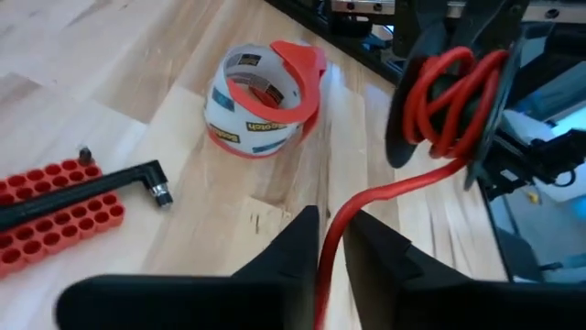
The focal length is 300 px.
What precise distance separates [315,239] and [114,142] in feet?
0.62

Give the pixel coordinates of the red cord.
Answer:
(366, 196)

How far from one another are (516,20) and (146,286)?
0.22m

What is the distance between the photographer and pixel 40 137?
7.24 inches

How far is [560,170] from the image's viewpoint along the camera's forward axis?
0.59 meters

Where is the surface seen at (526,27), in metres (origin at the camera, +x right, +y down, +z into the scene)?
(0.140, -0.085, 0.179)

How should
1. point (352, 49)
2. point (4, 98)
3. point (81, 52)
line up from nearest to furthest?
point (4, 98) → point (81, 52) → point (352, 49)

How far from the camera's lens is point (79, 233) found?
15.8cm

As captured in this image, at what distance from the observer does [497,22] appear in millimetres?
170

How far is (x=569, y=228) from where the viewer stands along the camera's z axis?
2.56 metres

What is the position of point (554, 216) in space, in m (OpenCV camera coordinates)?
(2.247, 0.422, 2.545)

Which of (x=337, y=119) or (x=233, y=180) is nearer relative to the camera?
(x=233, y=180)

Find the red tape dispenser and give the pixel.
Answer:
(261, 95)

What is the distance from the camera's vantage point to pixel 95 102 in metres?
0.21

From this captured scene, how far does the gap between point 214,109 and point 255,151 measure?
0.05 m

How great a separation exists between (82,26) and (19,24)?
3.9cm

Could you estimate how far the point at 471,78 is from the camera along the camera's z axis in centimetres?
12.7

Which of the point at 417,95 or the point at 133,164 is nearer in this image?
the point at 417,95

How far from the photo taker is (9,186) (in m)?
0.15
